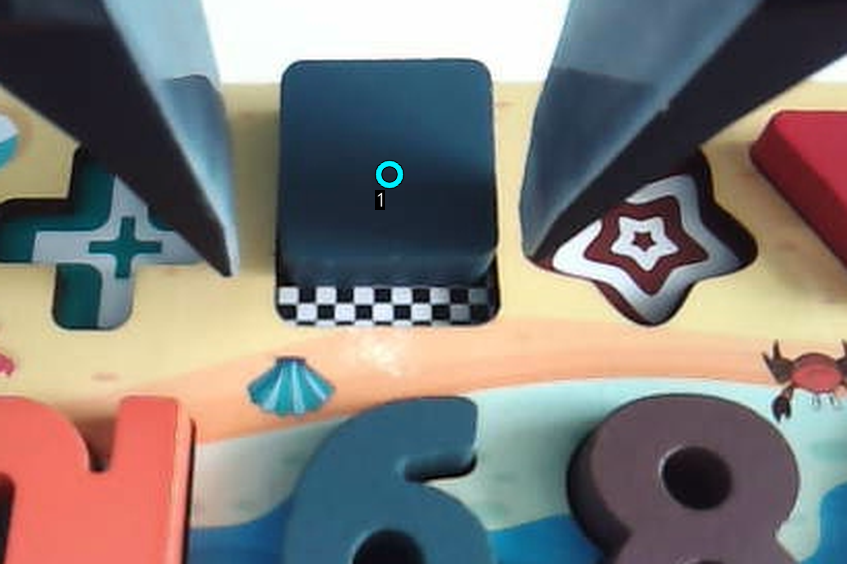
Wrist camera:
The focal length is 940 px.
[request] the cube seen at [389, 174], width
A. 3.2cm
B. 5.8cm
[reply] A. 3.2cm
